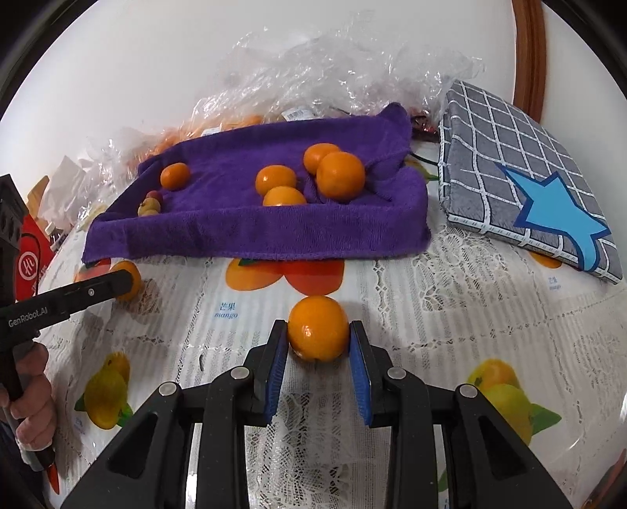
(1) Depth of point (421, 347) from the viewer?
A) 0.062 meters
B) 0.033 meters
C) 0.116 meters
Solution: C
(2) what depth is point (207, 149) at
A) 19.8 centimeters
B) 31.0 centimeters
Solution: B
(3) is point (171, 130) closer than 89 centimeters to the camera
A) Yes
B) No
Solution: A
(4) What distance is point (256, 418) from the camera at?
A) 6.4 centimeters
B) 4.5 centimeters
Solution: A
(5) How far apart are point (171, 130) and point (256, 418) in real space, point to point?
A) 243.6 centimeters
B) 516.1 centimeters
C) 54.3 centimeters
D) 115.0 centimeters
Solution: C
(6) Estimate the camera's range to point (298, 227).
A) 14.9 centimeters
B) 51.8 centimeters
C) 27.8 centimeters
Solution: A
